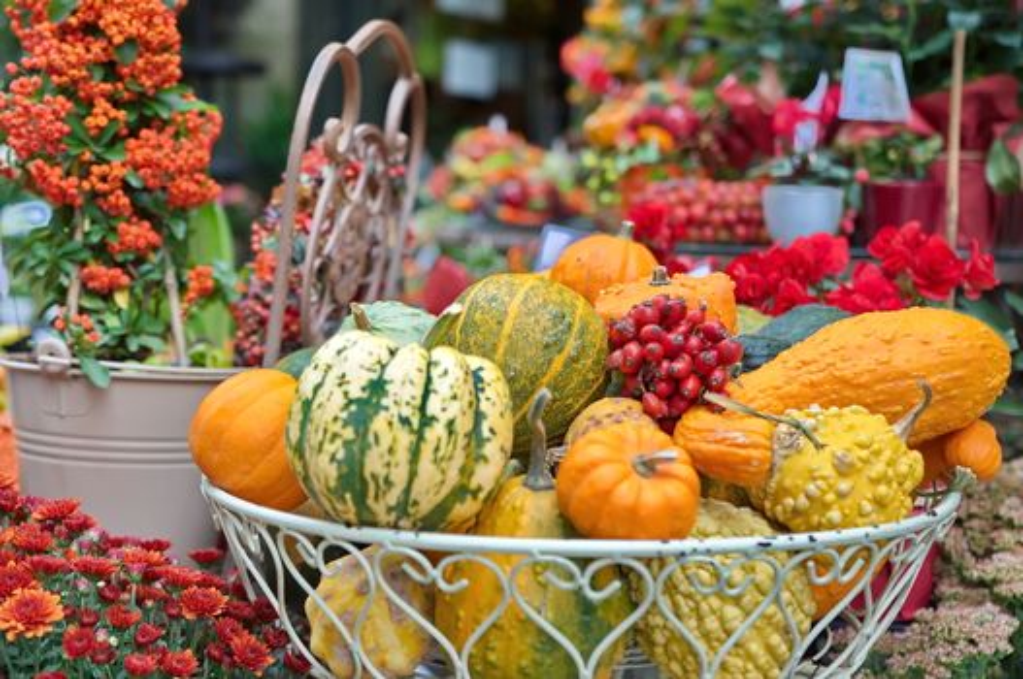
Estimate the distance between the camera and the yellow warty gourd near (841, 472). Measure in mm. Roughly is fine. It's about 1104 mm away.
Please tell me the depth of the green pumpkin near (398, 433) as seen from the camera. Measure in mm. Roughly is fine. Estimated at 1049 mm.
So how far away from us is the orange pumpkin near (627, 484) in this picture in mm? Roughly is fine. The depth is 1049 mm.
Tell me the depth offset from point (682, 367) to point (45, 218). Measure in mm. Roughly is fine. Something like 344 mm.
